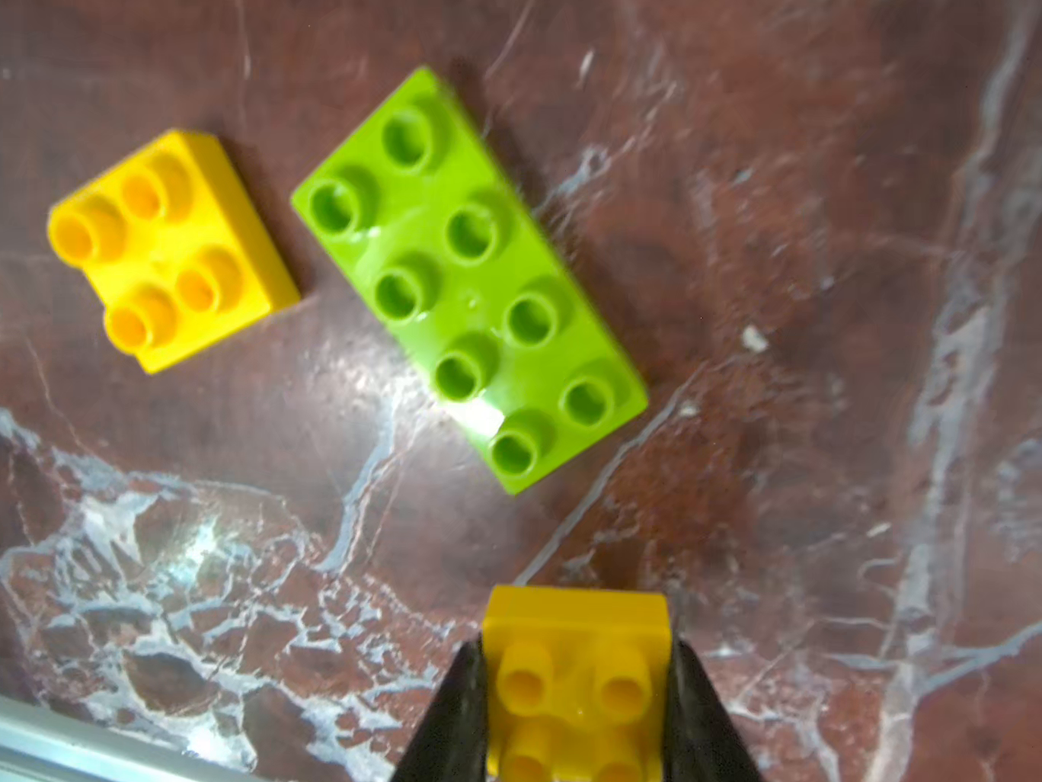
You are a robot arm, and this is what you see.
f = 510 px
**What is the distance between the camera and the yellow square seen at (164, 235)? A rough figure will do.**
4 inches

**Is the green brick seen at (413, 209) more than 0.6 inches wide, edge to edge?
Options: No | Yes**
Yes

